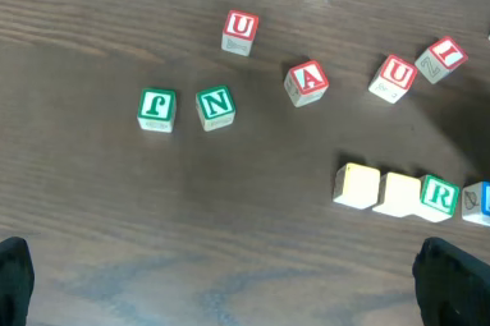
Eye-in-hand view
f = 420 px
If the robot picked up the green cube at (440, 192), it would carry it to the green-lettered cube at (159, 101) by moving it to the left in the frame.
Looking at the image, the green cube at (440, 192) is positioned relative to the green-lettered cube at (159, 101) in this vertical direction: down.
